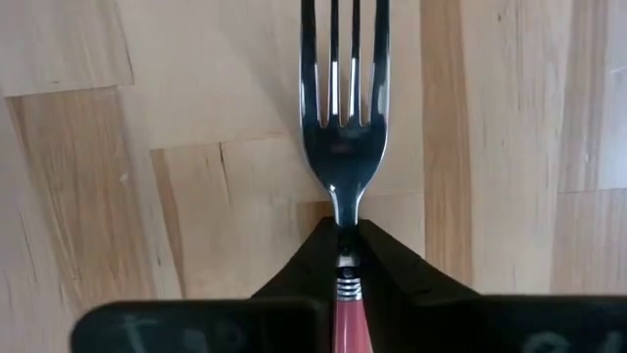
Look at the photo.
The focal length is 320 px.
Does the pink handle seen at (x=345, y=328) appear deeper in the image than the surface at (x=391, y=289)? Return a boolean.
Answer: true
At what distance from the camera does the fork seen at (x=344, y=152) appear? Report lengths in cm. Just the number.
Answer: 8.8
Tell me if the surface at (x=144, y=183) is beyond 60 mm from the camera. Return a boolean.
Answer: true
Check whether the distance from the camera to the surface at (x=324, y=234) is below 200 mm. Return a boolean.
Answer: true
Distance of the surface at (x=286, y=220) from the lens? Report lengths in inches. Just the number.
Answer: 3.8
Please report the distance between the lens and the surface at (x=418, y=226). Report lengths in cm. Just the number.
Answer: 9.6
